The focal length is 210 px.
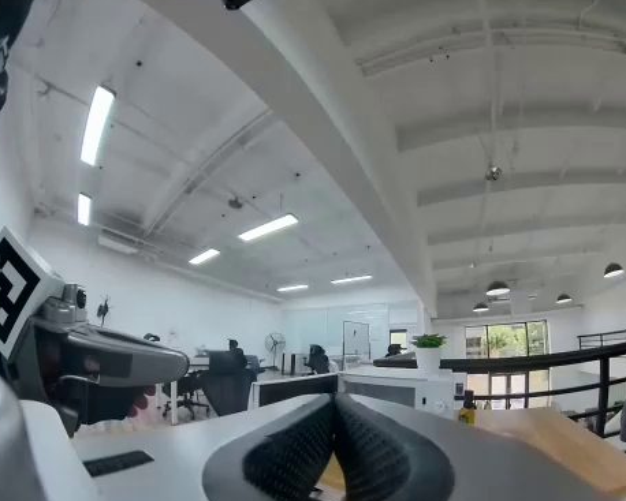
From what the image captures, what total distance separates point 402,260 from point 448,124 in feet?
6.67

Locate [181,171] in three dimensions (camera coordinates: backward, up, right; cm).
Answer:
(-321.1, 138.8, -220.2)

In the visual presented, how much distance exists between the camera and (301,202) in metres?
4.32

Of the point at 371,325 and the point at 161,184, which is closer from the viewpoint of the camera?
the point at 161,184

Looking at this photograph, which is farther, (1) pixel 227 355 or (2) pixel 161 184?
(2) pixel 161 184

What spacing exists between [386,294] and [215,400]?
644.9 centimetres

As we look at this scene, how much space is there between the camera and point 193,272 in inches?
227.84

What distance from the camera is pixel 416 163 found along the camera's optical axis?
316.7 centimetres

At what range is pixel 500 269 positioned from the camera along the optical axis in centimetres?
540.1

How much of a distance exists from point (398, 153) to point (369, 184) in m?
1.84

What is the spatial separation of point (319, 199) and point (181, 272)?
4556mm

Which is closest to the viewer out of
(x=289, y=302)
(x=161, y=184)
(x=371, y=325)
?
(x=161, y=184)

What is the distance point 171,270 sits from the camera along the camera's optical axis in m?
5.56

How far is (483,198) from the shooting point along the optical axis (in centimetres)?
347.1

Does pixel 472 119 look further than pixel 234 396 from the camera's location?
Yes

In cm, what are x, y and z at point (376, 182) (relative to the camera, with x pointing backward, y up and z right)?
(-155.8, 53.9, 48.0)

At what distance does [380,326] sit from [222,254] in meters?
5.74

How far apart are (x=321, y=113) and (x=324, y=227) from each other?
13.442 feet

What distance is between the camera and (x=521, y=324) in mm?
4775

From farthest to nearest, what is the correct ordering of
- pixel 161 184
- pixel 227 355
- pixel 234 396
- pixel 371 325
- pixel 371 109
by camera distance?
pixel 371 325
pixel 161 184
pixel 371 109
pixel 227 355
pixel 234 396

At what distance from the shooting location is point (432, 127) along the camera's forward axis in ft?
8.18

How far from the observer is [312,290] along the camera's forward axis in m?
7.41

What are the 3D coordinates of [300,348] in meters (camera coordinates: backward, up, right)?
(-6.593, -3.365, -0.493)
